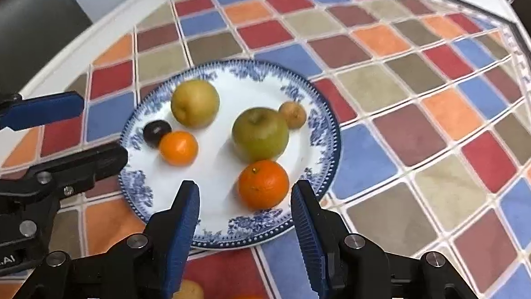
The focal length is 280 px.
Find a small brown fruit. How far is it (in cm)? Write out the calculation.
Location: (292, 115)
Edges: (286, 102), (301, 126)
Span in pixels = sqrt((301 - 286)**2 + (126 - 102)**2) = 28 px
Real span ~ 2.7 cm
Distance = focal length * real span / span in pixels = 280 * 2.7 / 28 = 27.0 cm
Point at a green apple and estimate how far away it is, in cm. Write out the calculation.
Location: (260, 132)
Edges: (232, 138), (290, 130)
Span in pixels = sqrt((290 - 232)**2 + (138 - 130)**2) = 59 px
Real span ~ 4.9 cm
Distance = focal length * real span / span in pixels = 280 * 4.9 / 59 = 23.3 cm
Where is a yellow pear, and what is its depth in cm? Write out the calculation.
Location: (195, 102)
Edges: (195, 78), (195, 129)
Span in pixels = 129 - 78 = 51 px
Real span ~ 4.9 cm
Distance = focal length * real span / span in pixels = 280 * 4.9 / 51 = 26.9 cm
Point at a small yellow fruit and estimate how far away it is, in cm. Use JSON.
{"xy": [188, 297], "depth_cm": 16.3}
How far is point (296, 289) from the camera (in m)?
0.179
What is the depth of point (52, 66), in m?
0.417
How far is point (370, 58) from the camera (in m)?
0.340
